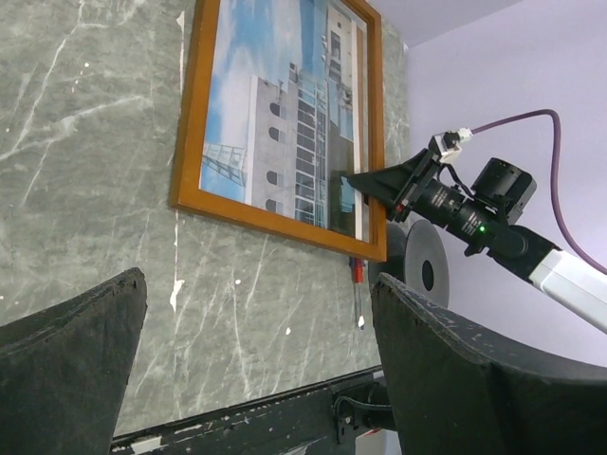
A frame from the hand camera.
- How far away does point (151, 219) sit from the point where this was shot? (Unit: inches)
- 15.1 inches.
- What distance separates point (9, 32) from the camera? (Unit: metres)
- 0.303 metres.
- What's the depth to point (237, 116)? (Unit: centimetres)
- 49.2 centimetres.
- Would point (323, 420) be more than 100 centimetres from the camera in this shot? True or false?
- False.
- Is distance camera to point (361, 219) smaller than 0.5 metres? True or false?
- False.
